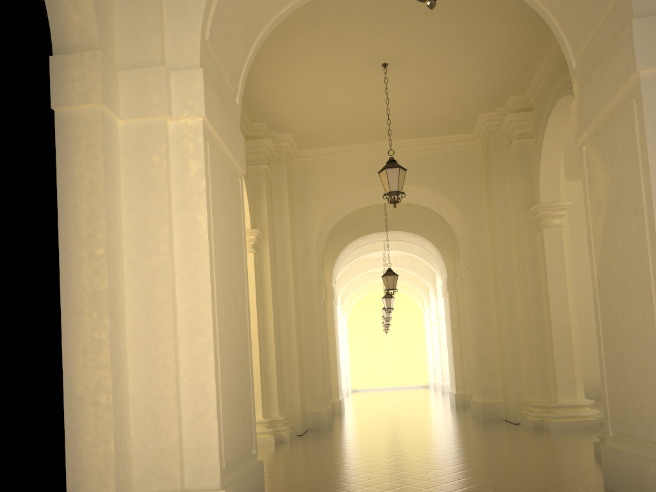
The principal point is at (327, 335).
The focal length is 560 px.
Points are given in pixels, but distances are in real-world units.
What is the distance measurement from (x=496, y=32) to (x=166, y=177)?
22.6 feet

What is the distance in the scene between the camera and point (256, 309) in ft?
36.8

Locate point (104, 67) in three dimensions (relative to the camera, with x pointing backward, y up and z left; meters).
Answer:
(-4.52, 2.16, 1.80)

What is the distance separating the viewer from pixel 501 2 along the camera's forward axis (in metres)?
8.29

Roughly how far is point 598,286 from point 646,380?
1239 mm

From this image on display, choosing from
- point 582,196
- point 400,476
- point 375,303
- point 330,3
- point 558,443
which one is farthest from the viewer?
point 375,303

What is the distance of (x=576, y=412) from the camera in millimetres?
10388

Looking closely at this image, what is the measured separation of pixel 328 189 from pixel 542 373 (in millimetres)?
6390

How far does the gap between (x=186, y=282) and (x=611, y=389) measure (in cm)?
415

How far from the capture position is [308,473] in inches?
295

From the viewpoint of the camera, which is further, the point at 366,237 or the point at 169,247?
the point at 366,237

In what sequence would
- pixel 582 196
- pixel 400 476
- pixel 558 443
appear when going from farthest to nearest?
pixel 582 196 → pixel 558 443 → pixel 400 476

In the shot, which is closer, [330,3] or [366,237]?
[330,3]

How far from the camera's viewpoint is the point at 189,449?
4666 mm

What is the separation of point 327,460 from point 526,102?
26.9ft

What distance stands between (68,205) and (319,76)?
22.6ft

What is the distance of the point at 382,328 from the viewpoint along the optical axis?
39.7 m

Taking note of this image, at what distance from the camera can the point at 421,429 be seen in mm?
11776

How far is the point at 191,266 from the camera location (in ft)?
15.6

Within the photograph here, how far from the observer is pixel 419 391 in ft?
98.5

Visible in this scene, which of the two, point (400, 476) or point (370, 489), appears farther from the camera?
point (400, 476)

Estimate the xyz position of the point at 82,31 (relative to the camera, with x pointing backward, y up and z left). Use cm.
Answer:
(-453, 245, 198)

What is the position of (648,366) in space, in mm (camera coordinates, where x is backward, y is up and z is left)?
(-4681, -261, -2675)
